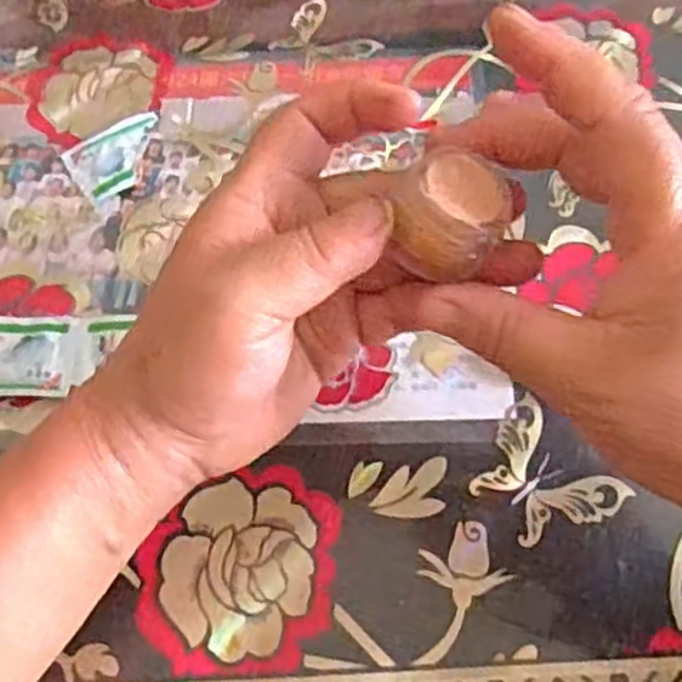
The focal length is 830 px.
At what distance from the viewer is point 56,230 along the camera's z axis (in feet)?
1.238

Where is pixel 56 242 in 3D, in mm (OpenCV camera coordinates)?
(-130, -45, 375)

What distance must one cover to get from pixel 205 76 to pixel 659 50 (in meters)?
0.232

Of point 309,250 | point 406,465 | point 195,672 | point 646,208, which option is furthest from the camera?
point 406,465

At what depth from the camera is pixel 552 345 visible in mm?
221

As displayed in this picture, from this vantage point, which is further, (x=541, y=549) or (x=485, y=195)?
(x=541, y=549)

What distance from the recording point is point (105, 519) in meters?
0.244

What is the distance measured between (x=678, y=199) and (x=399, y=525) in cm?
15.9

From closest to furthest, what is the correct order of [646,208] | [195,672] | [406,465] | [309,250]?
[646,208]
[309,250]
[195,672]
[406,465]

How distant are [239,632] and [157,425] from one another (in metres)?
0.097

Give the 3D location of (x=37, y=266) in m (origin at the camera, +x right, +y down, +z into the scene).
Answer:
(-0.136, -0.033, 0.368)

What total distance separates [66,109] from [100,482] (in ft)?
0.799

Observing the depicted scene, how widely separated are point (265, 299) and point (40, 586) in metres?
0.106

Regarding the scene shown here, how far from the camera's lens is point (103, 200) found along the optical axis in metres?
0.385

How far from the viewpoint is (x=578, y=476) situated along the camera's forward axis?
0.317 m

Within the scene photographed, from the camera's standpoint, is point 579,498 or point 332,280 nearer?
point 332,280

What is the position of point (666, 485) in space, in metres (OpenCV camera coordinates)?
(0.083, 0.037, 0.216)

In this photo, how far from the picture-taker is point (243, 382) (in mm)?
232

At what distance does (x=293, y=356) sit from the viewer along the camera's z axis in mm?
264

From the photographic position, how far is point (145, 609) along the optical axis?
296 mm

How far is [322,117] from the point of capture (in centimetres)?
25.3

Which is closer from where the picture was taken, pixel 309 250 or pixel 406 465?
pixel 309 250

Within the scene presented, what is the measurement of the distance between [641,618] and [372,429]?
0.375 feet
